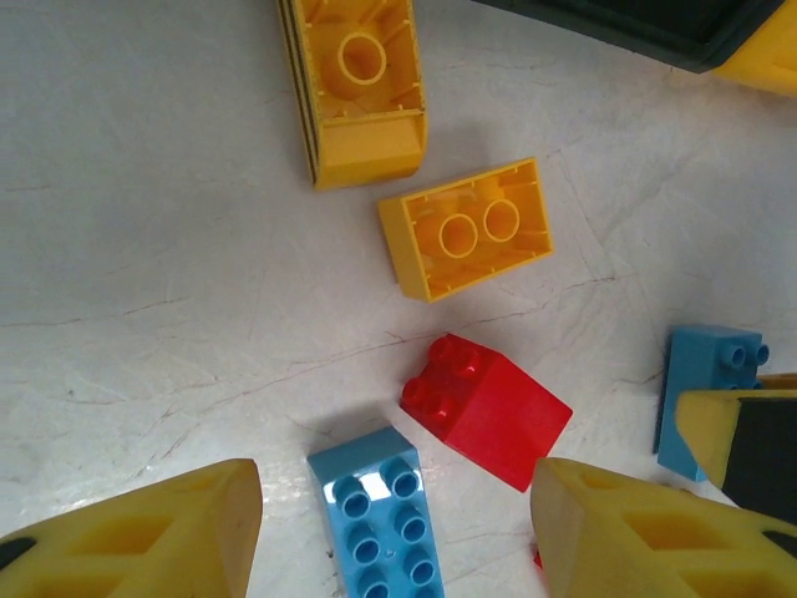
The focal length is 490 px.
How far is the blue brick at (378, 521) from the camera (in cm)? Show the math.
Real size ≈ 3.2 cm
Endpoints: (331, 535), (427, 508)
Size in pixels = √((427 − 331)² + (535 − 508)²) = 100 px
Depth = focal length × real size ÷ size in pixels = 490 × 3.2 ÷ 100 = 15.7 cm
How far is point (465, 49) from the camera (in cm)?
16.2
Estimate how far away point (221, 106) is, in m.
0.136
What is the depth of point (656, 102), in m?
0.198
